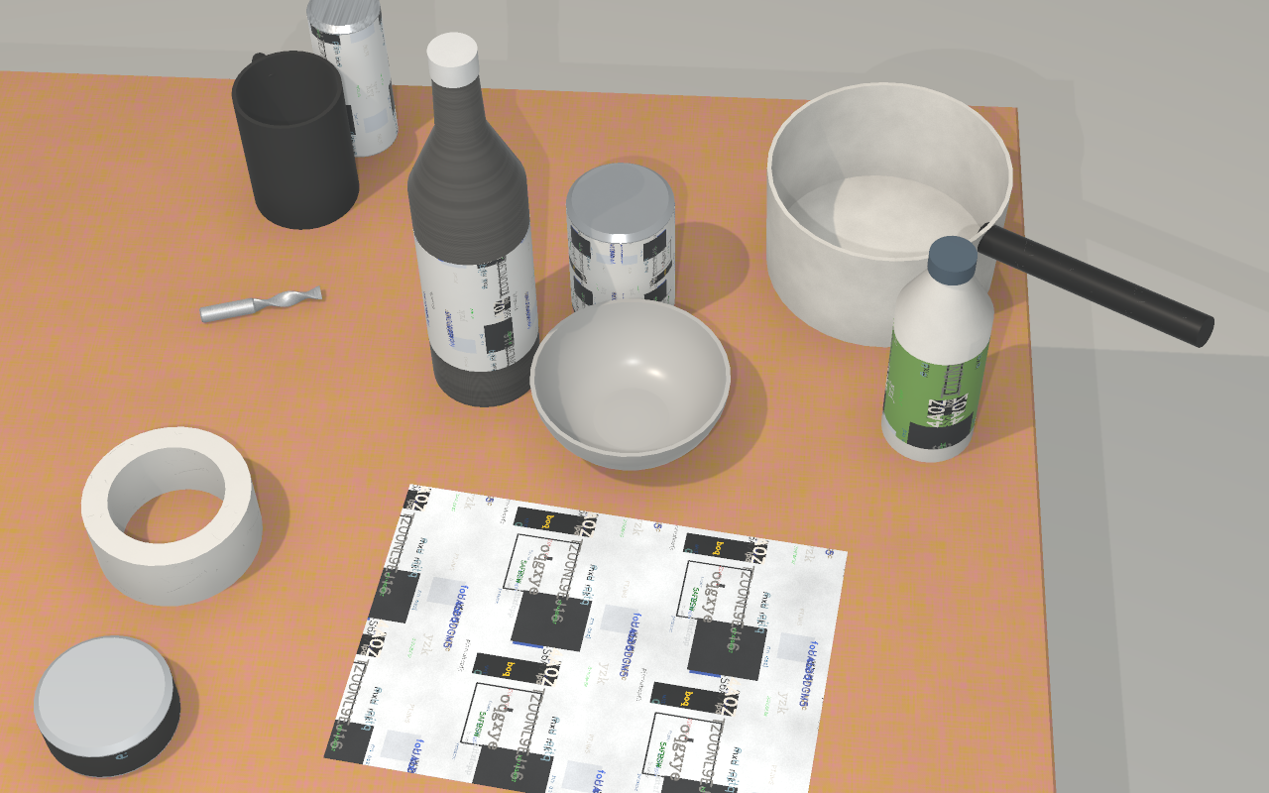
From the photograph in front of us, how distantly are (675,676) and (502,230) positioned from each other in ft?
0.991

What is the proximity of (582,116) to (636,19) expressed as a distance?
1.131m

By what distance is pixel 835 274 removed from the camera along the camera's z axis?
148.2cm

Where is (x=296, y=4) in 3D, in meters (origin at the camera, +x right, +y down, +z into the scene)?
(-0.435, -0.505, 2.801)

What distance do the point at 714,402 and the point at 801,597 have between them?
5.94 inches

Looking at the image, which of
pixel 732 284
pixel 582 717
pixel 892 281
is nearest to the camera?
pixel 582 717

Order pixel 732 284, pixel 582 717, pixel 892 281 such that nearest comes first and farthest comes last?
1. pixel 582 717
2. pixel 892 281
3. pixel 732 284

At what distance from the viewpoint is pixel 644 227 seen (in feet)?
4.779

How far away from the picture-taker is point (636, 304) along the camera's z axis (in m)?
1.495

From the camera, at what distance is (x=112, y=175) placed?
164.4cm

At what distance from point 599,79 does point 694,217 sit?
1.133m

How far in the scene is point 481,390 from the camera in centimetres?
148.9

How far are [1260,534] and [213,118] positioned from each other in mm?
1206

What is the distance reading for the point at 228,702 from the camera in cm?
136.6

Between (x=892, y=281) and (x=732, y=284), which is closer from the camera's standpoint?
(x=892, y=281)

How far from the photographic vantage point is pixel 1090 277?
142.5 cm

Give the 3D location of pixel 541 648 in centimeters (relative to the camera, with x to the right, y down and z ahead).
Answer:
(-5.9, 16.1, 138.6)

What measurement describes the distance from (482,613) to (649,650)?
112mm

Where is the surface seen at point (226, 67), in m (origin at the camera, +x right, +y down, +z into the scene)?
(-0.513, -0.413, 2.731)

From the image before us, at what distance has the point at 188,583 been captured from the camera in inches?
54.84

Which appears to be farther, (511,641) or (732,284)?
(732,284)

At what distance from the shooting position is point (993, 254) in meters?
1.468

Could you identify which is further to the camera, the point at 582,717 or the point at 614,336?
the point at 614,336
